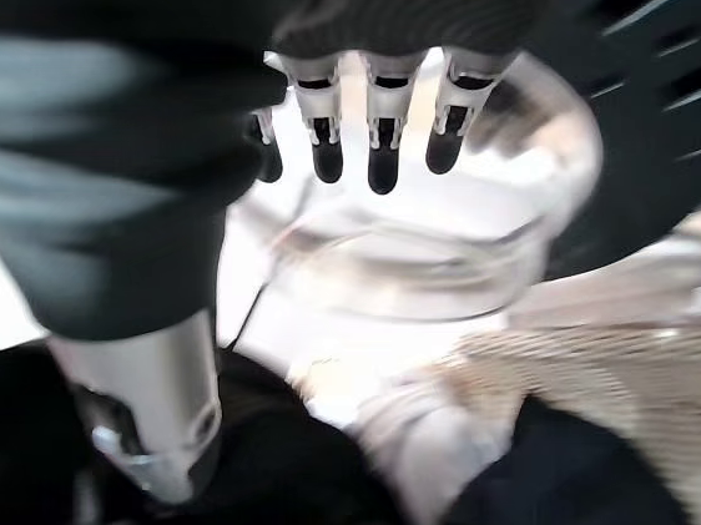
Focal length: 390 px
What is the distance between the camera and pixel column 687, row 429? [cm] 28.0 centimeters.
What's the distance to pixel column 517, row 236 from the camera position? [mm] 292 millimeters.
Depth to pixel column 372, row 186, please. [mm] 192 millimeters.
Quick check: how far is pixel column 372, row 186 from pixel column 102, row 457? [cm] 15.3 centimeters.
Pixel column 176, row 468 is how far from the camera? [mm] 78 millimeters.
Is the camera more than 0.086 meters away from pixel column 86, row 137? No.
